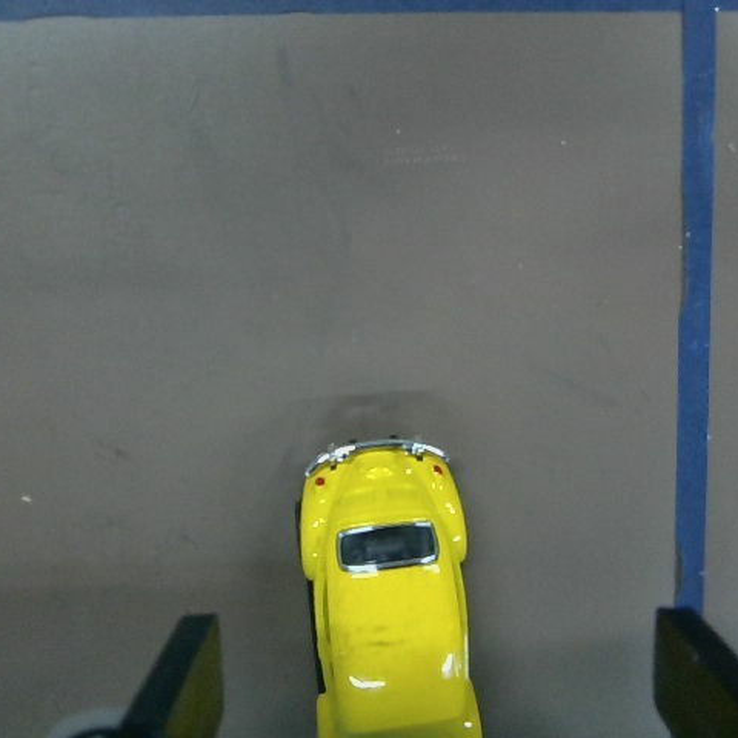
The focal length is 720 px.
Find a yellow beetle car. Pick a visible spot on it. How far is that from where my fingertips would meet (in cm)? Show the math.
Where the fingertips would meet: pixel (432, 626), depth ≈ 16.0 cm
Yellow beetle car: pixel (382, 518), depth ≈ 18.3 cm
Forward = object depth - fingertip depth = 18.3 - 16.0 = 2.3 cm
Right of the fingertips ≈ -1.1 cm
Down from the fingertips ≈ -1.9 cm
Distance = √(forward² + right² + down²) = √(2.3² + (-1.1)² + (-1.9)²) = 3.2 cm
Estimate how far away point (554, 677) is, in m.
0.23
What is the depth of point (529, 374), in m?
0.22
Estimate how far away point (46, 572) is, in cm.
21.1
